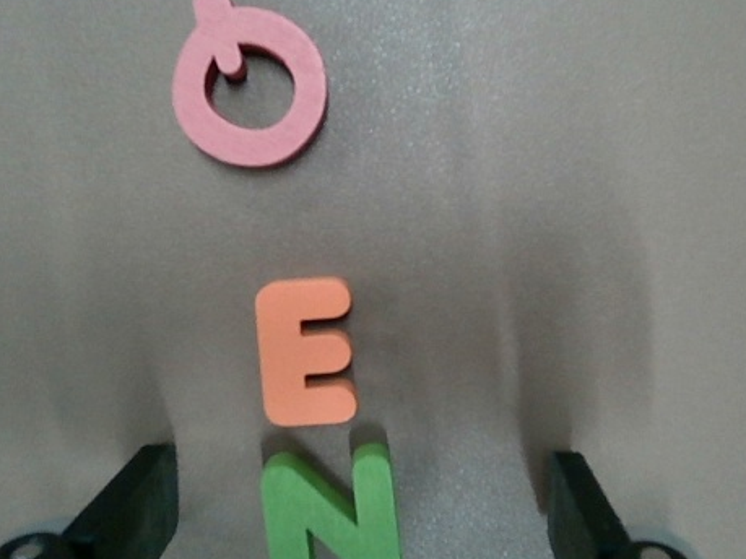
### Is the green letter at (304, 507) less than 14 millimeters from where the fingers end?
no

